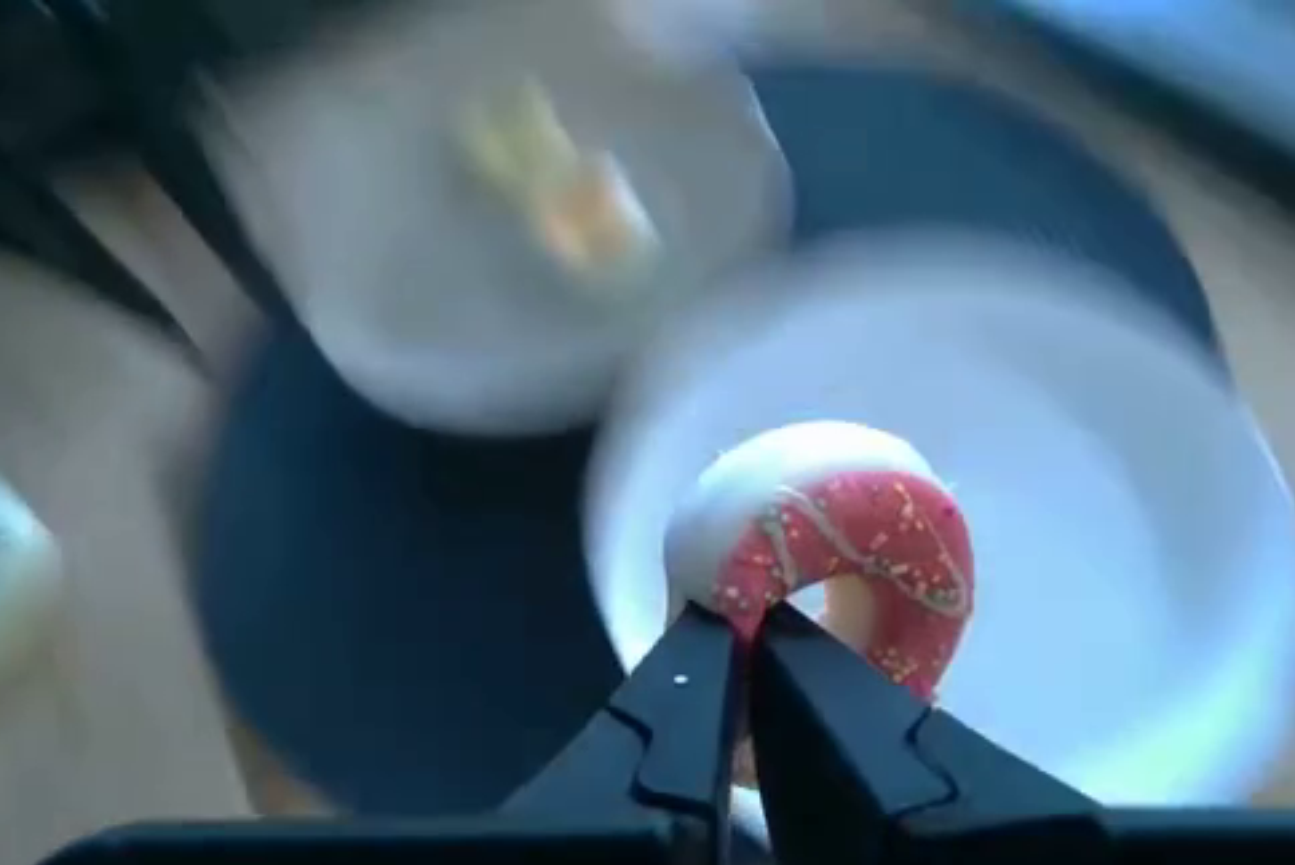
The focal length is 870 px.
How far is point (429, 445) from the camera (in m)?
0.331
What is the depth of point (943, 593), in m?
0.108
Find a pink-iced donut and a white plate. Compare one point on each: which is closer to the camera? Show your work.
Pink-iced donut: at (822, 507), depth ~ 10.2 cm
White plate: at (466, 336), depth ~ 34.1 cm
Comparison: 10.2 < 34.1
Answer: pink-iced donut
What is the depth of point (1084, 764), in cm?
22.8
